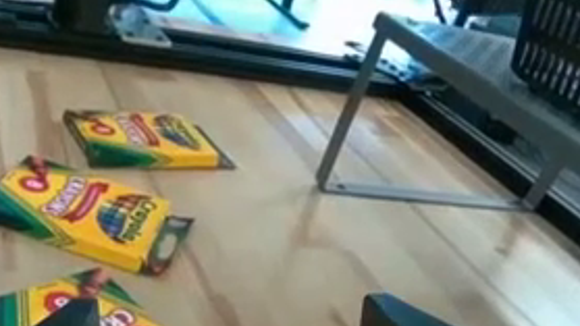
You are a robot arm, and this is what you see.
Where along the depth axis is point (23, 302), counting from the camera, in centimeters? ~29.2 centimeters
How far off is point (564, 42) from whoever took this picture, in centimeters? ~37.1 centimeters
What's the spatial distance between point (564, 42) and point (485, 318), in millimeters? ~170 millimeters
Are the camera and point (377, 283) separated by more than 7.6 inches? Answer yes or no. Yes
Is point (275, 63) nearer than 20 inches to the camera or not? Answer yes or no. No
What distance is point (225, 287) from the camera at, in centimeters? ~37.3 centimeters
